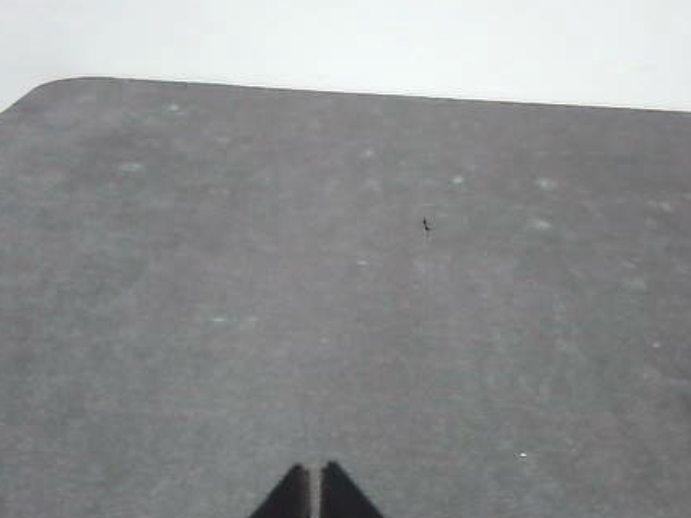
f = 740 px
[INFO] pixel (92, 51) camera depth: 0.687 m
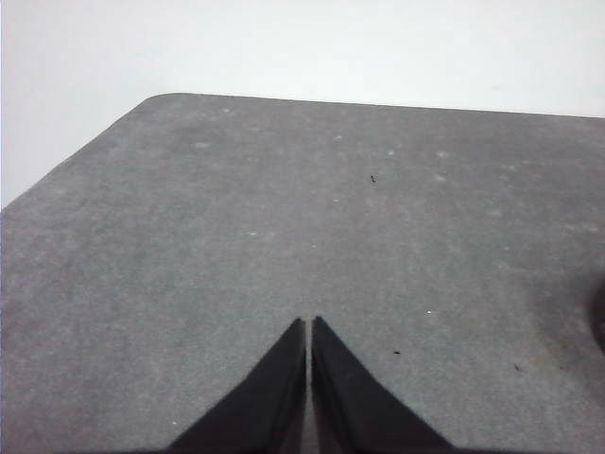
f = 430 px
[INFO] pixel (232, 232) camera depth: 0.374 m
